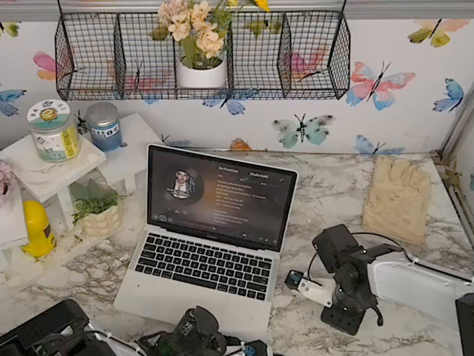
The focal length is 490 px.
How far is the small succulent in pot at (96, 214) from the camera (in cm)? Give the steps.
Actual size ≈ 10.5 cm
Edges: (71, 214), (122, 214)
Apparent size = 122 - 71 = 51 px
Depth = focal length * actual size / apparent size = 490 * 10.5 / 51 = 100.9 cm
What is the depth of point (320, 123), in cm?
120.4
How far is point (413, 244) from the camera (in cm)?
106.3
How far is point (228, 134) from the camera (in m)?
1.23
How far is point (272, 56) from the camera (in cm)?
101.3
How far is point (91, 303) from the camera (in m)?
0.97
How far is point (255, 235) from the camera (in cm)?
102.3
